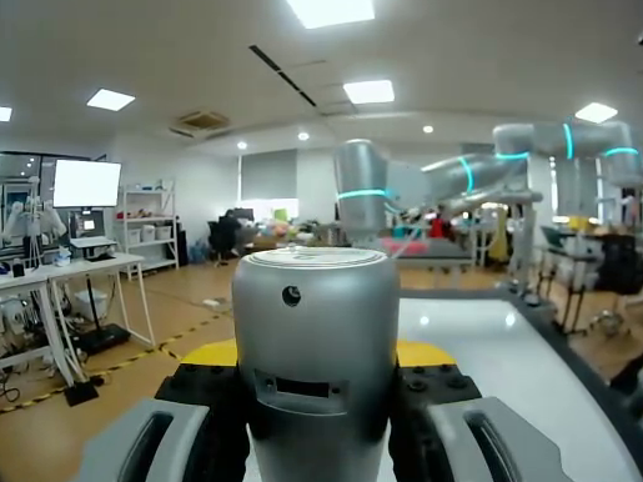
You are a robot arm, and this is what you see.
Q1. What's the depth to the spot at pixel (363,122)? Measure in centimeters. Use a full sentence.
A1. In camera coordinates, the spot at pixel (363,122) has a depth of 401.2 cm.

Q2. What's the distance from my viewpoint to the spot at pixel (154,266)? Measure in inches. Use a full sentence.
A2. The spot at pixel (154,266) lies at roughly 155.5 in from the camera.

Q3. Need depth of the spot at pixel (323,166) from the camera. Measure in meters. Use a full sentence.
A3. The camera is separated from the spot at pixel (323,166) by 5.164 m.

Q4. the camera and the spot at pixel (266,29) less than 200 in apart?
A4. yes

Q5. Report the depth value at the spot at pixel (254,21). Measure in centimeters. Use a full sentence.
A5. Looking through the camera, the spot at pixel (254,21) is about 158.4 cm away.

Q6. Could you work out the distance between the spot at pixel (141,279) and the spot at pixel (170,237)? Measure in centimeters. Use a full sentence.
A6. The Euclidean distance from the spot at pixel (141,279) to the spot at pixel (170,237) measures 326.1 cm.

